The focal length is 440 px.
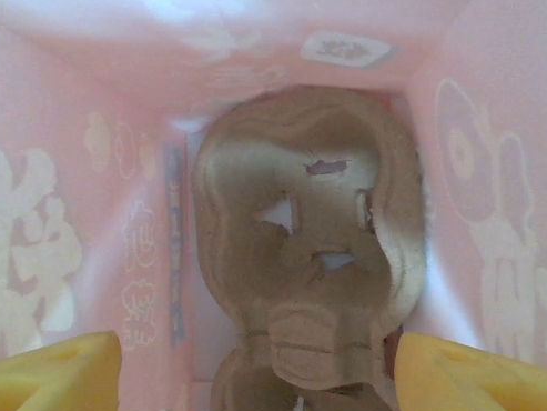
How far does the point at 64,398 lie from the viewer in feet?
0.222

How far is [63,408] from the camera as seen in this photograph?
0.067 m

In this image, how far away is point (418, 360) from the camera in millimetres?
84

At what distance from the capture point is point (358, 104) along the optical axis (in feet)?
0.582

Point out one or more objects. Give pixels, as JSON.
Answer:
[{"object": "brown cup carrier", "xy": [303, 250]}]

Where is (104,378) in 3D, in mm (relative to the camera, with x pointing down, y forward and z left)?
(34, 84, 33)

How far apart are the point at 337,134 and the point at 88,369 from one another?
5.50 inches

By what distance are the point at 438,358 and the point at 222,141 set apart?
0.140 meters

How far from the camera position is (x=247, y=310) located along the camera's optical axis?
0.200 meters

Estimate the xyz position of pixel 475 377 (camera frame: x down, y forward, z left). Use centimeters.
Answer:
(2.8, 7.3, -3.3)

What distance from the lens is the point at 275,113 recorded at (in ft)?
0.623

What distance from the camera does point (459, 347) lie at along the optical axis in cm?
8.4

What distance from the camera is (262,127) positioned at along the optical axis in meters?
0.193
